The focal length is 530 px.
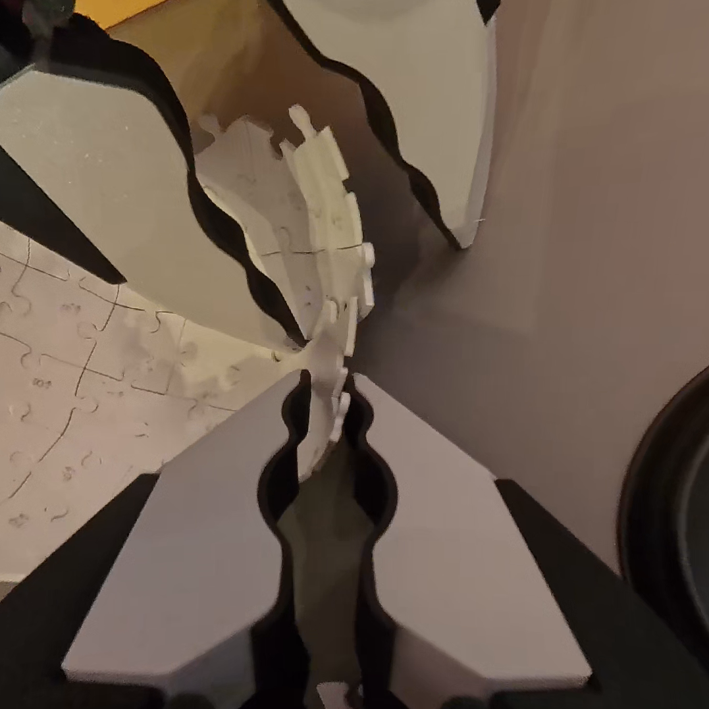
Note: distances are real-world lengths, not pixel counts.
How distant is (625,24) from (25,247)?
17.5 centimetres

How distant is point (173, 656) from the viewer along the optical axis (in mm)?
59

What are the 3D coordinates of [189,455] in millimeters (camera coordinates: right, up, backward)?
(-31, -20, -96)

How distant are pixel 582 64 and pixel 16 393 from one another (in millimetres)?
181

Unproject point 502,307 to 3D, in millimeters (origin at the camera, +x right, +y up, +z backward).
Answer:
(38, 11, -144)

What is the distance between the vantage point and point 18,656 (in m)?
0.06

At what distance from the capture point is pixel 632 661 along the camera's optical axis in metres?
0.06

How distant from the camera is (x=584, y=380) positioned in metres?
0.13

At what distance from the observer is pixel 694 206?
129 mm

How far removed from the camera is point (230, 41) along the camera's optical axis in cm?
24.2

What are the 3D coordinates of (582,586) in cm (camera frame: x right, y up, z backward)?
(3.2, -3.3, -7.3)

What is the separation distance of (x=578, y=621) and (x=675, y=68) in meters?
0.13

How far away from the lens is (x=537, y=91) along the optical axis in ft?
0.52

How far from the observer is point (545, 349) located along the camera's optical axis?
0.13m

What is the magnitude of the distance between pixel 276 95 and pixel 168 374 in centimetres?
11.7

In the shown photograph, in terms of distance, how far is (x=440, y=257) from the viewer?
0.16 m

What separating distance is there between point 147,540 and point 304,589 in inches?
3.15
